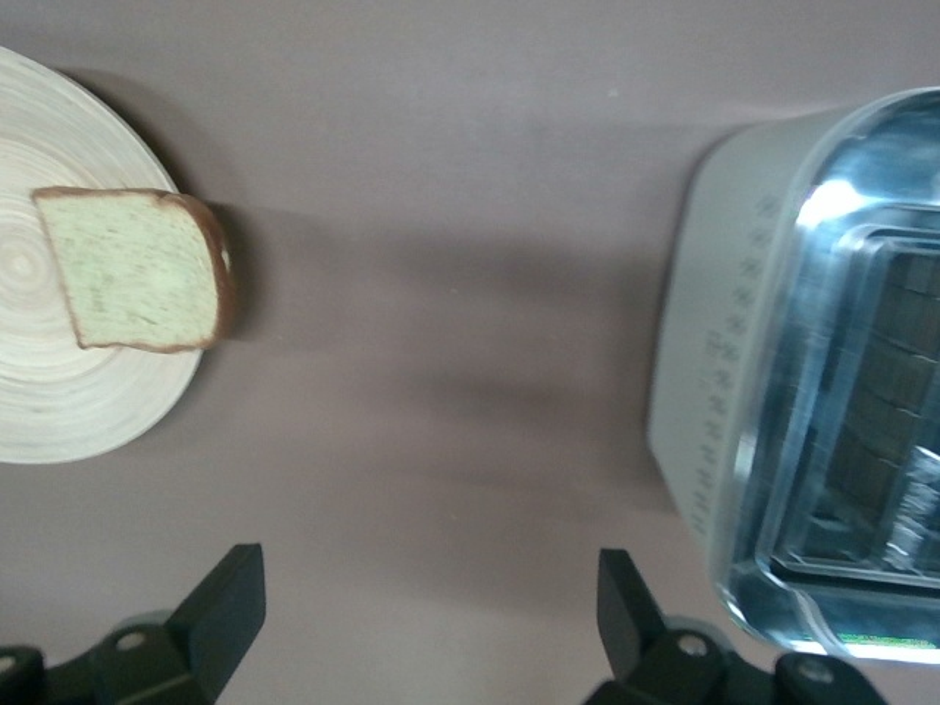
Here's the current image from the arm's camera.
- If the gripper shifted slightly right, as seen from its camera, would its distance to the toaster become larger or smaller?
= smaller
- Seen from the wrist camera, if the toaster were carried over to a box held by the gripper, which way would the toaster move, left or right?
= left
